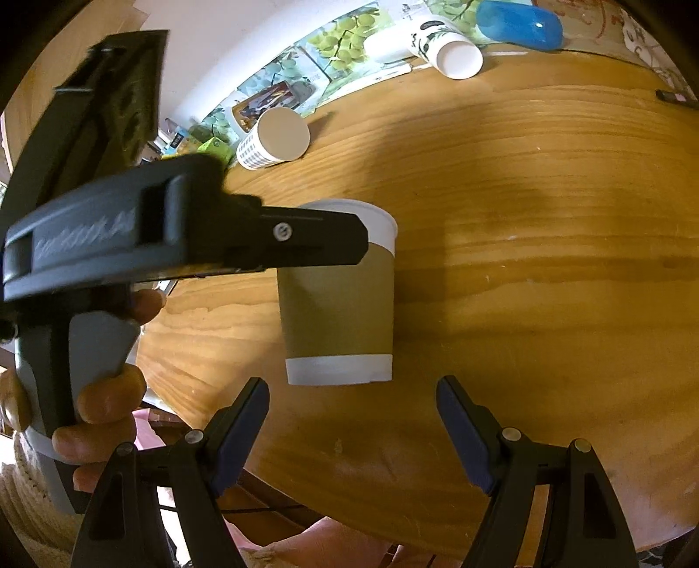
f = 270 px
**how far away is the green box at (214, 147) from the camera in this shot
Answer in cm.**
39.4 cm

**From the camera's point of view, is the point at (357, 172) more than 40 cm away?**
no

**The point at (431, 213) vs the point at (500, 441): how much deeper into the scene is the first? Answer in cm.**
9.5 cm

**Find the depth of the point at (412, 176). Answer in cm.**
18.2 cm

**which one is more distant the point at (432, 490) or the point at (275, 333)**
the point at (275, 333)

